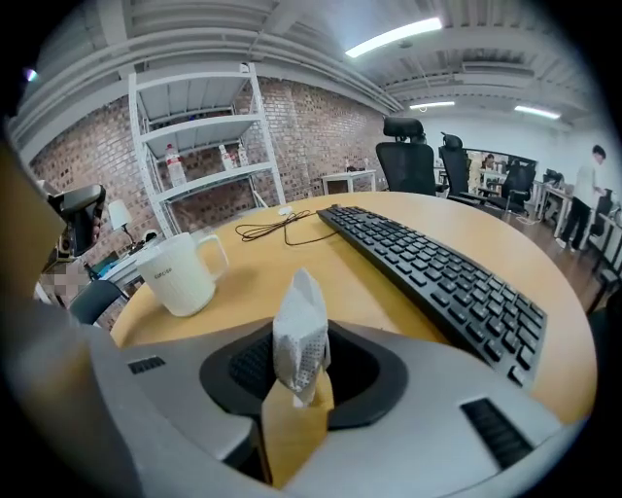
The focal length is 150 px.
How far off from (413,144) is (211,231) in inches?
69.79

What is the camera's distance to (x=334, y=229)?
0.296 meters

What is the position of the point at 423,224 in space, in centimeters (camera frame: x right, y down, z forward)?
(23.9, -5.1, 26.6)

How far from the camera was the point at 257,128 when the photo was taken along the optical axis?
1.409 m

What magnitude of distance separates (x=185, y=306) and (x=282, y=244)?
0.684ft

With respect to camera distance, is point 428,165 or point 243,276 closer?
point 243,276

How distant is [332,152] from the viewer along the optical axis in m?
2.208

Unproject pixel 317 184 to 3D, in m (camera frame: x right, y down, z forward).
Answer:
(0.104, -1.007, 2.206)

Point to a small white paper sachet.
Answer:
(300,337)

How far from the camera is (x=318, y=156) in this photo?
6.763 feet

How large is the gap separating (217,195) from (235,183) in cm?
24.4

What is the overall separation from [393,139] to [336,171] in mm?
2889

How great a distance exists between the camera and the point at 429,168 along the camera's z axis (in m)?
0.863

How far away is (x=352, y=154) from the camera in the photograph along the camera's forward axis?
2.511m

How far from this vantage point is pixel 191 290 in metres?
0.161

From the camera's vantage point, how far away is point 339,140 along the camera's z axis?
2.227 meters

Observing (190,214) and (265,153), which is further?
(265,153)

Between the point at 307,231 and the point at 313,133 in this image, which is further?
the point at 313,133
